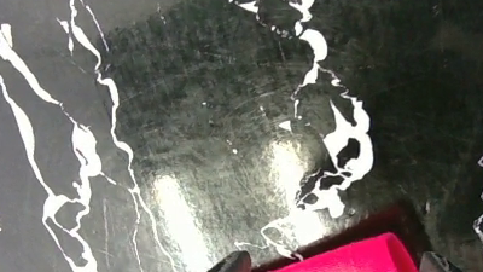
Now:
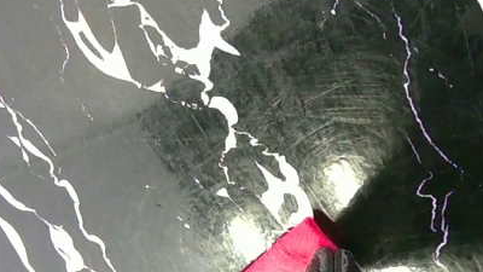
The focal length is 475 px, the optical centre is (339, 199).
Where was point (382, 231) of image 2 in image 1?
[434, 191]
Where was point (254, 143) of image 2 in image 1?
[335, 83]
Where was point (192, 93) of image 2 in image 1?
[286, 21]
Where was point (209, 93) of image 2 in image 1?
[304, 25]
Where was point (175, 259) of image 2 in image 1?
[210, 182]
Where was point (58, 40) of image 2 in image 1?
out of view
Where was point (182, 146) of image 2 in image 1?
[258, 71]
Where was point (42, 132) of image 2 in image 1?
[101, 23]
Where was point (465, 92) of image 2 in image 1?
out of view
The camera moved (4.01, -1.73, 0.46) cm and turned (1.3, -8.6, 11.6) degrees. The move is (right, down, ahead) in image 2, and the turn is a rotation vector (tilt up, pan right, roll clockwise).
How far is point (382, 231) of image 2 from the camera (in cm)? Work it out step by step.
In image 1: (434, 191)
Lens distortion: small
With the camera's turn undone = (434, 191) rotated by (-1.3, 8.6, -11.6) degrees = (508, 174)
Disparity in x = 508 − 382 = 126 px
Pixels from centre = 508 − 339 = 169 px
Depth = (focal length × move right − pixels from centre × move ahead) / disparity = (475 × 4.01 − 169 × 0.46) / 126 = (1904.75 − 77.74) / 126 = 1827.01 / 126 = 14.5 cm
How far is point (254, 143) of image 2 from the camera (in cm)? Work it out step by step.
In image 1: (335, 83)
Lens distortion: small
With the camera's turn undone = (335, 83) rotated by (-1.3, 8.6, -11.6) degrees = (384, 90)
Disparity in x = 384 − 254 = 130 px
Pixels from centre = 384 − 339 = 45 px
Depth = (focal length × move right − pixels from centre × move ahead) / disparity = (475 × 4.01 − 45 × 0.46) / 130 = (1904.75 − 20.7) / 130 = 1884.05 / 130 = 14.5 cm
